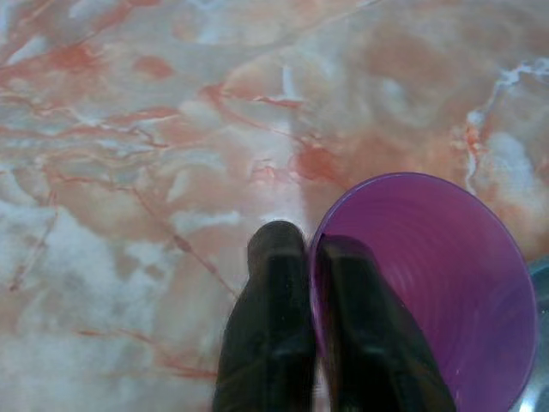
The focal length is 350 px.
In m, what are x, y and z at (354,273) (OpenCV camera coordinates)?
(0.017, 0.014, 0.072)

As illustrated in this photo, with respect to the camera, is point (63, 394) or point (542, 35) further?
point (542, 35)

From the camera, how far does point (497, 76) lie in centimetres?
27.0

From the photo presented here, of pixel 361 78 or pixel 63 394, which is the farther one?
pixel 361 78

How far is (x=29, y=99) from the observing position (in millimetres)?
220

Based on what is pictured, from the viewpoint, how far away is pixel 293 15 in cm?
27.7

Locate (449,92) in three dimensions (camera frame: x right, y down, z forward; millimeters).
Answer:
(132, -86, 258)

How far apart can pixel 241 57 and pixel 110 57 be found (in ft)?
0.300

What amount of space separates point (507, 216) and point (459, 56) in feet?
0.459

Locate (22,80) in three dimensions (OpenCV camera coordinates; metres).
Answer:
(-0.165, -0.083, 0.226)

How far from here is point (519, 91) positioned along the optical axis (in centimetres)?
26.5

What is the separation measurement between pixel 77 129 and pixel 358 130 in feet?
0.593

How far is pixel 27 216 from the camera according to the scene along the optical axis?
188 mm

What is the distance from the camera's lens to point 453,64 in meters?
0.271

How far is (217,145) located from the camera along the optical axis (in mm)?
218

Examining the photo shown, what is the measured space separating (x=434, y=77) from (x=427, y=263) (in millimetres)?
187

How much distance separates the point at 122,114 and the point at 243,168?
8.7 centimetres

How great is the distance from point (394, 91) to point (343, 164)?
7.8cm

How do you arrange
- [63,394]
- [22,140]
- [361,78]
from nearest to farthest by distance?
[63,394] → [22,140] → [361,78]

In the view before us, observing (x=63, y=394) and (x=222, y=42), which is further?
(x=222, y=42)

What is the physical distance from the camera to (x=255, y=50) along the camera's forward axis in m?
0.256

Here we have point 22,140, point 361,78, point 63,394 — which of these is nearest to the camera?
point 63,394

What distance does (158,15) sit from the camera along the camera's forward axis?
0.860 feet
